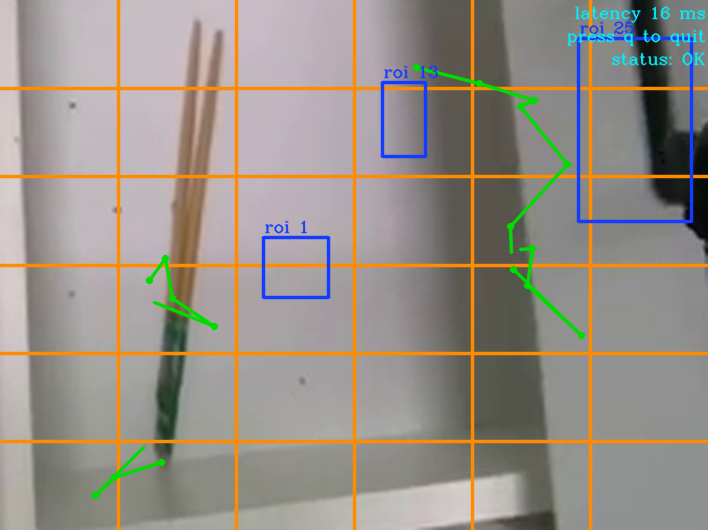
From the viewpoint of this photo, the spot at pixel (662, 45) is 0.276m away.
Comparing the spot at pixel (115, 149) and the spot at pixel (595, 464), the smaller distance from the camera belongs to the spot at pixel (595, 464).
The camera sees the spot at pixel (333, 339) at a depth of 0.526m.
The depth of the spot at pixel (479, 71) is 0.562m.
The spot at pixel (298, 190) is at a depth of 0.526m.
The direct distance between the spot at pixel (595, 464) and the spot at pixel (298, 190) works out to 0.236m.
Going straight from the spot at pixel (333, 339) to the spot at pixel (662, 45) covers 0.289m.
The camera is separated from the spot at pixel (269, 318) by 0.516m.
